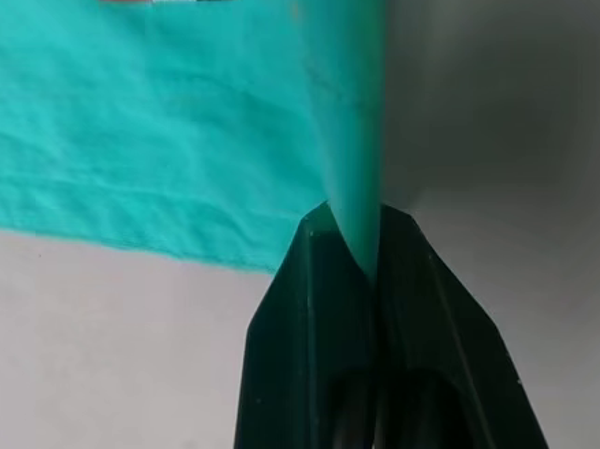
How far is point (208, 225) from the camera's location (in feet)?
0.399

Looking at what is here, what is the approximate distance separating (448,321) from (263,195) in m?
0.054

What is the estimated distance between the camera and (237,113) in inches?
4.23

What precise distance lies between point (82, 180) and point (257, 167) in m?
0.052

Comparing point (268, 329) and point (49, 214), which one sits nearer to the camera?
point (268, 329)

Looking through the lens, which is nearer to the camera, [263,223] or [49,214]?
[263,223]

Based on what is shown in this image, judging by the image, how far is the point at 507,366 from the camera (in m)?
0.065

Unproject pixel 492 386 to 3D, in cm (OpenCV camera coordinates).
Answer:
(2.2, 1.9, 6.3)

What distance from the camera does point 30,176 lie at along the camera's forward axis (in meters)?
0.142

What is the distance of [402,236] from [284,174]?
0.123ft

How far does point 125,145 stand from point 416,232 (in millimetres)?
76

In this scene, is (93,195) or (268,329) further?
(93,195)

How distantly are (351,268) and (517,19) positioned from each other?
0.171 feet

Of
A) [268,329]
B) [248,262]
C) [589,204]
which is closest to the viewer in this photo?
[268,329]

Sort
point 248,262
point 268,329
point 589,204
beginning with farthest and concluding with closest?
point 248,262, point 589,204, point 268,329

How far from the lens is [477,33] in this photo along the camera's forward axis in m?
0.089

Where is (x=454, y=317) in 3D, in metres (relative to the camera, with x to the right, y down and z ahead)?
(0.019, 0.011, 0.068)

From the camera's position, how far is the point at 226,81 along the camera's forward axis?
4.21 inches

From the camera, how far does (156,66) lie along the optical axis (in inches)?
4.40

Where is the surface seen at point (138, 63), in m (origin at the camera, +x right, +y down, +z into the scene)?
(-0.035, -0.035, 0.114)

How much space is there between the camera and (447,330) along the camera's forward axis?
0.066 meters

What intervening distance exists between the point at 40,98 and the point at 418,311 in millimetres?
110

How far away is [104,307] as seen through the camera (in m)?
0.151
